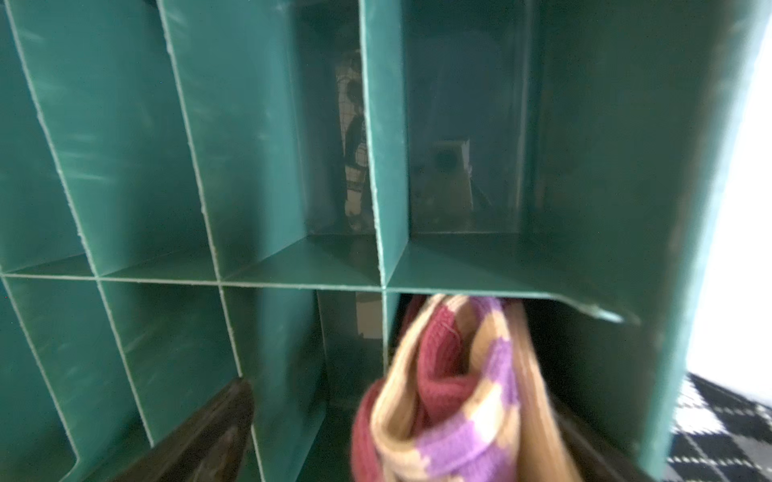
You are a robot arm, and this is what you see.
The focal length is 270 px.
In the picture, would the bunched beige sock located at (455, 388) be moved right or left to get to the green tray located at (267, 167)? left
From the camera's point of view, does the bunched beige sock located at (455, 388) need to move closer or farther to get to the green tray located at (267, 167)? farther
To put the green tray located at (267, 167) at the bunched beige sock located at (455, 388), which way in the frame must it move? Answer with up or down. down
